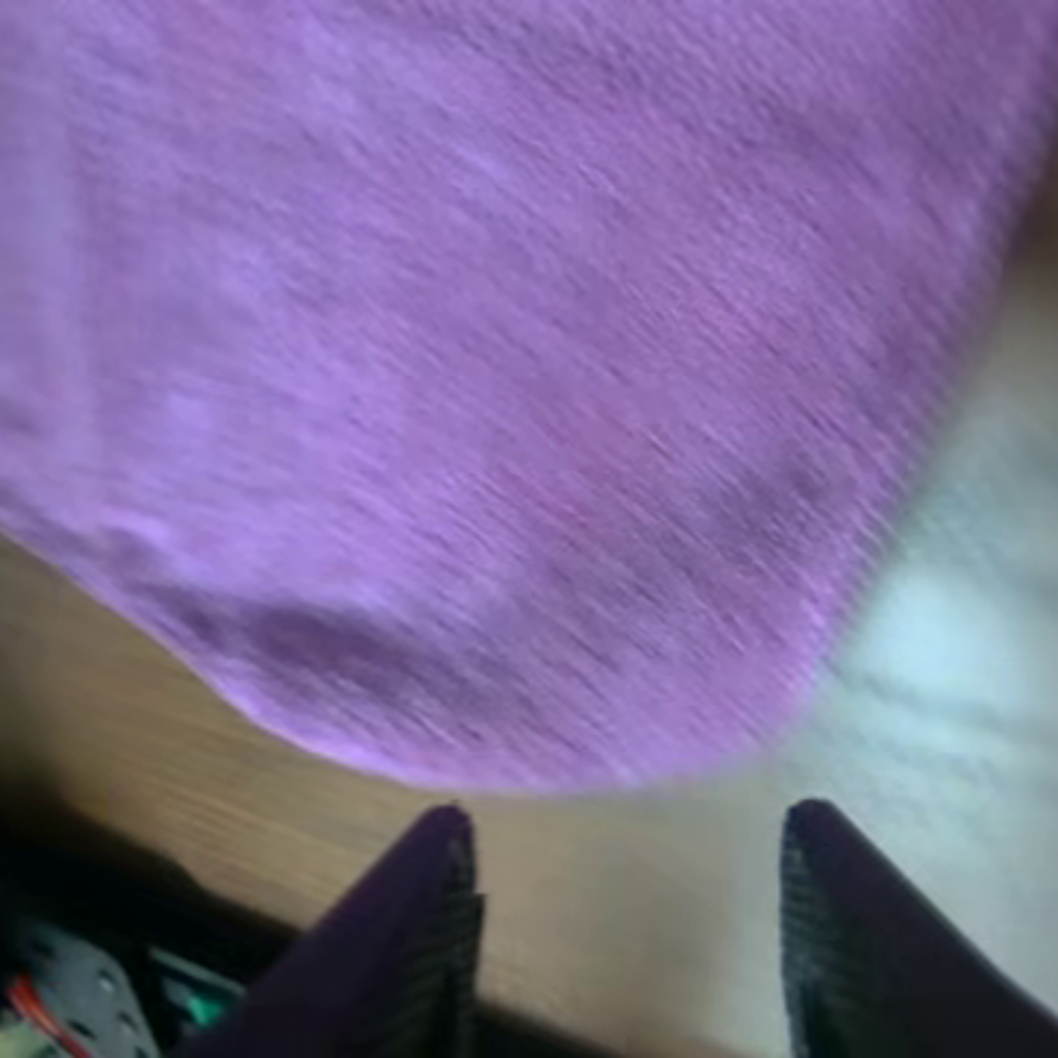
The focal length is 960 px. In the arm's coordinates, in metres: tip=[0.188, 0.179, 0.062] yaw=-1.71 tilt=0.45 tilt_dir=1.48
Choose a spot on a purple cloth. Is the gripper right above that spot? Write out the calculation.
Purple cloth: pixel (407, 318)
Spot straight below the gripper: (821, 555)
Gap right in the image ≈ -0.082 m
Gap up in the image ≈ 0.030 m
Image right, in the arm's axes = (cos(yaw), sin(yaw)) = (cos(-1.71), sin(-1.71)) = (-0.139, -0.990)
Image up, in the arm's axes = (-sin(yaw), cos(yaw)) = (0.990, -0.139)
Move = gap right × image right + gap up × image up = -0.082 × (-0.139, -0.990) + 0.030 × (0.990, -0.139) = (0.041, 0.077) m
Target = tip + move = (0.188, 0.179) + (0.041, 0.077) = (0.229, 0.256) m
Length of the move = √(0.041² + 0.077²) = 0.087 m
Lined up (within 0.02 m)? 0.087 ≥ 0.02, so no
